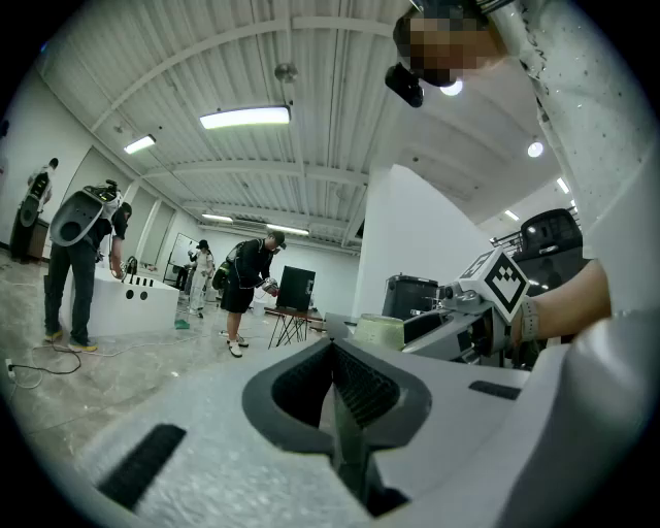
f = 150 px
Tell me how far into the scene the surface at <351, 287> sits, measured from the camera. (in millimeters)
I'd estimate 4387 millimeters.
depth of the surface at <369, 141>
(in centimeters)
175 centimeters or so.
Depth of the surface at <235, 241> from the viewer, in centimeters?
Looks like 426 centimeters.
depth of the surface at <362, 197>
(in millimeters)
About 2566 millimeters.
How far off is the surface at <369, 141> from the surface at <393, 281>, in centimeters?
Roughly 186 centimeters in a straight line.
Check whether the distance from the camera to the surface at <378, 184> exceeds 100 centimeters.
Yes.
